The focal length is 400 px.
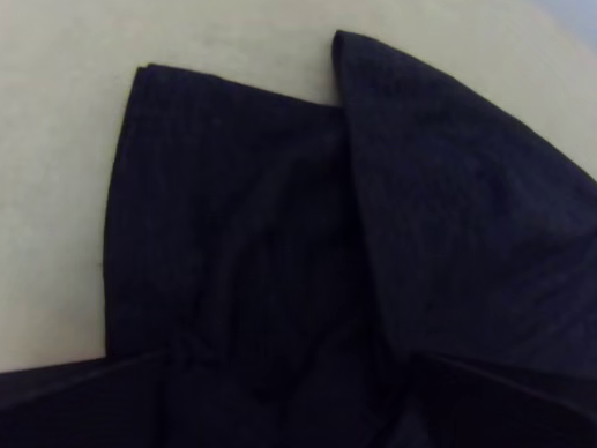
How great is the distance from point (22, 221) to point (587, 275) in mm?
244

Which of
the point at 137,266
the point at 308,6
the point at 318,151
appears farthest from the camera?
the point at 308,6

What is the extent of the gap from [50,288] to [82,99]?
0.199 feet

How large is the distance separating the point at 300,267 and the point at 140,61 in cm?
8.8

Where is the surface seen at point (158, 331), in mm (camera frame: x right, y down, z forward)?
(-38, 29, 100)

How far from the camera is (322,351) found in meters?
0.113

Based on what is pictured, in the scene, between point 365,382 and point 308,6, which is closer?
point 365,382

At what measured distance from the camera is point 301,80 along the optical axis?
0.144 meters

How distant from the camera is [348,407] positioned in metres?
0.111

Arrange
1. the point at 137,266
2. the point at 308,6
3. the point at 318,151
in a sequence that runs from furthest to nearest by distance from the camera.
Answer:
the point at 308,6, the point at 318,151, the point at 137,266

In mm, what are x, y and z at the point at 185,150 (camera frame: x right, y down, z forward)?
(-33, -22, 112)

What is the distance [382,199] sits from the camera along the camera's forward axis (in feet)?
0.418

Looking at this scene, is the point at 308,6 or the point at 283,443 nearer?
the point at 283,443

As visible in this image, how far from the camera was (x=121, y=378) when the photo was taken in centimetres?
7.4

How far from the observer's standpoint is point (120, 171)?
0.107 metres

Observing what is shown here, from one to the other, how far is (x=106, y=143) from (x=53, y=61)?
39mm

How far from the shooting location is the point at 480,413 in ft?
0.228

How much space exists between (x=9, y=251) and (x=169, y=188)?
0.176 feet

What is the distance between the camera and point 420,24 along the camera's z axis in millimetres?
178

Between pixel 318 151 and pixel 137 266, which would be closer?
pixel 137 266

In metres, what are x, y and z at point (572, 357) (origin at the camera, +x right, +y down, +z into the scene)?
(0.136, 0.062, 0.154)

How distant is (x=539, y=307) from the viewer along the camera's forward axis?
0.496 feet

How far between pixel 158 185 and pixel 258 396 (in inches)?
2.61
